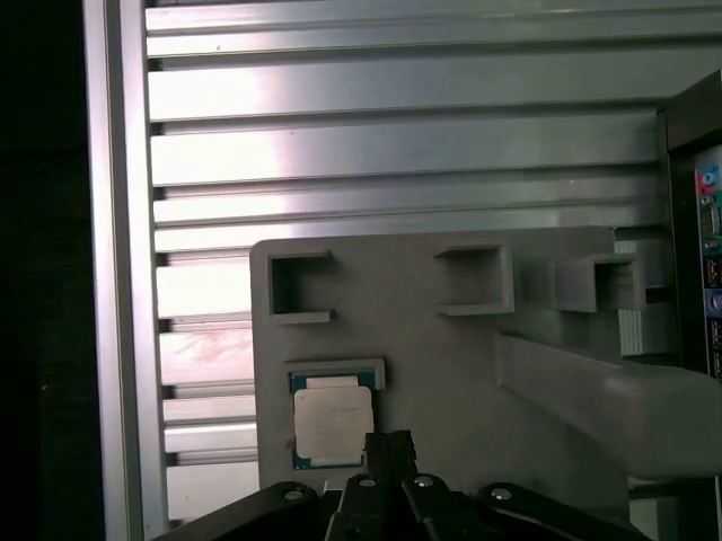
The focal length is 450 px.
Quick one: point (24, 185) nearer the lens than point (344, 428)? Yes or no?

no

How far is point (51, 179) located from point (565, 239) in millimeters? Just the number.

1239

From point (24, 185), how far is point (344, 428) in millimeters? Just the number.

1226

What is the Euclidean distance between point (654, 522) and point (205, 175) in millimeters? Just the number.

344

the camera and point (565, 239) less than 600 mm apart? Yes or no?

yes

